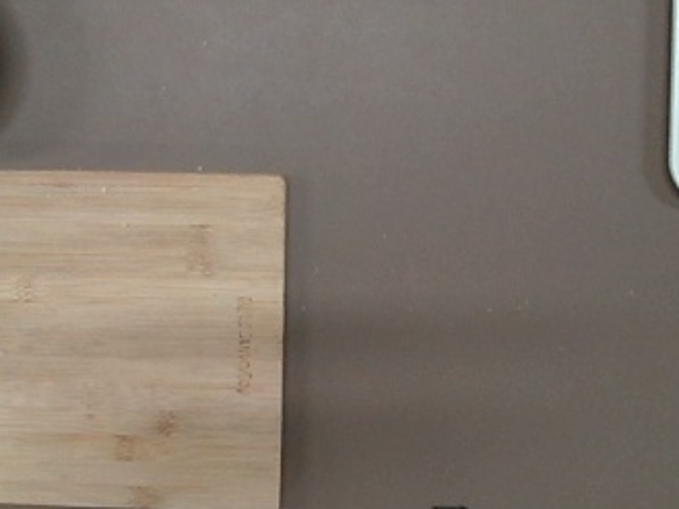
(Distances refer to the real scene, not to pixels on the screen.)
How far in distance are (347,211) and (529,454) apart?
21.8cm

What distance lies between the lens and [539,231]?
0.575m

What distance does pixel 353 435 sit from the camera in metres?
0.582

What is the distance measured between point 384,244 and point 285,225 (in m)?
0.070

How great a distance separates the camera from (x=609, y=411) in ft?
1.954

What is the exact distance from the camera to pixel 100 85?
21.11 inches

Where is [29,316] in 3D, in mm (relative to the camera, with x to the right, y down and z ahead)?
(-216, 43, 538)

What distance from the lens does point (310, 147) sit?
55.4cm

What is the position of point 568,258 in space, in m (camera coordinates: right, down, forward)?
(0.158, 0.002, 0.579)

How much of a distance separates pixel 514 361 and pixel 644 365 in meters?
0.091

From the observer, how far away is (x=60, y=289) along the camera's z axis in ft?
1.764

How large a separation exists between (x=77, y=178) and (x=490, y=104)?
0.944 ft

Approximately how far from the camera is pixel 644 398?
23.48 inches

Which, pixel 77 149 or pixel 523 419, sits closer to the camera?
pixel 77 149

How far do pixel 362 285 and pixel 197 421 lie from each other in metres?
0.150

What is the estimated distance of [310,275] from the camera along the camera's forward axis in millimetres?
565

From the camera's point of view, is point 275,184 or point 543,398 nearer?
point 275,184

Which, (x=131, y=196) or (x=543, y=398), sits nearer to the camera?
(x=131, y=196)

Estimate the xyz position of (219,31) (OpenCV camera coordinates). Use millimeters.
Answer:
(-82, -153, 539)

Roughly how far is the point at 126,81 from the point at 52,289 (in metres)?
0.154

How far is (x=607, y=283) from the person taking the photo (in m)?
0.584
